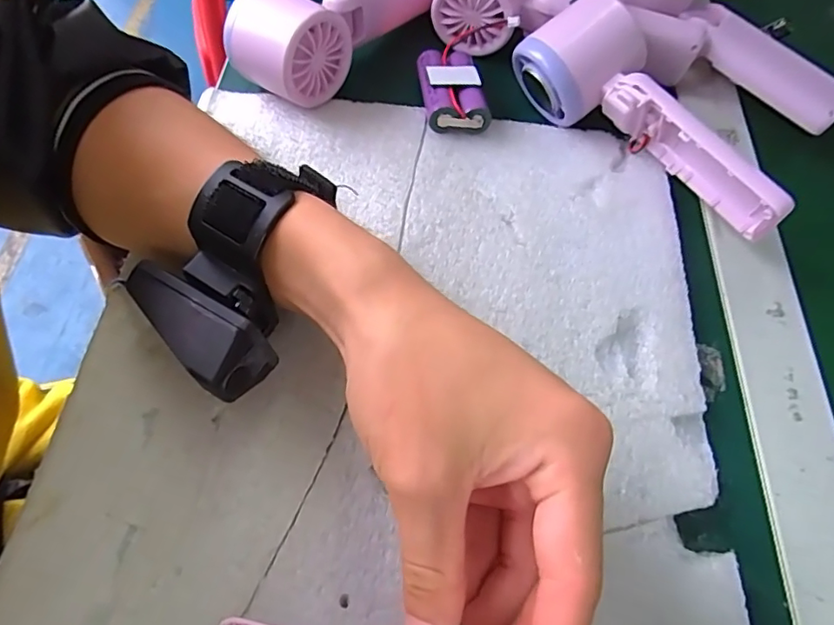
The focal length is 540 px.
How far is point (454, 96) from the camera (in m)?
0.32
